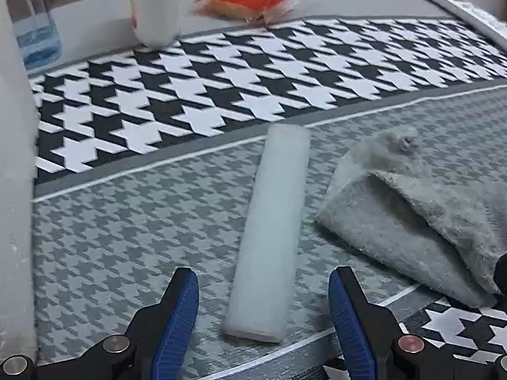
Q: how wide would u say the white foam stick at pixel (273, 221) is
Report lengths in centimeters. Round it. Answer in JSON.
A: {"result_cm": 2}
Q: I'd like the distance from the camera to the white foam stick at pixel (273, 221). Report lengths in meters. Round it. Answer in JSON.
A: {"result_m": 0.14}
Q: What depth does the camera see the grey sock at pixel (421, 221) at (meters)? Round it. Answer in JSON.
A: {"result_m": 0.14}
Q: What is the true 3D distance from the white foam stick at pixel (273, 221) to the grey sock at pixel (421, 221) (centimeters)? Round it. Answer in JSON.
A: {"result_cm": 6}
